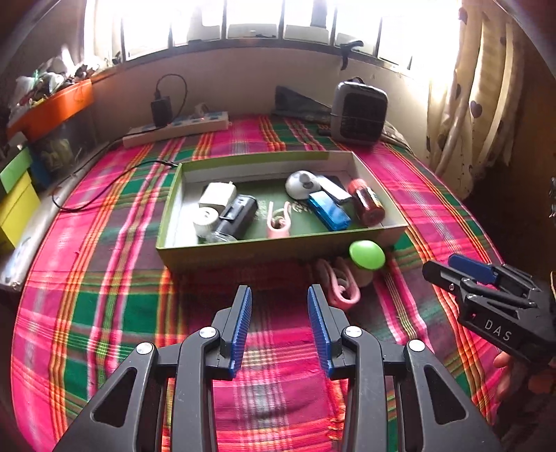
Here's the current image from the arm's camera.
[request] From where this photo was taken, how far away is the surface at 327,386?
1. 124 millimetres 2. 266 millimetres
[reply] 1. 124 millimetres
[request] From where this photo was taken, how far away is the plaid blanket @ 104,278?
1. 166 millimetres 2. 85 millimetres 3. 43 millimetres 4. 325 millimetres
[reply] 1. 166 millimetres
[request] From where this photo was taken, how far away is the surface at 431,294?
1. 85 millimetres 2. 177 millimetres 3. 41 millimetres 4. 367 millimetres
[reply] 2. 177 millimetres
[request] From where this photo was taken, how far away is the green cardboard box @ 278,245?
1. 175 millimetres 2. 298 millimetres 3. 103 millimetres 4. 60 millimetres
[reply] 1. 175 millimetres
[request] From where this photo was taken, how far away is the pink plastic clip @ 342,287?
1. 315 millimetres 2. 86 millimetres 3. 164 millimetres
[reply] 3. 164 millimetres
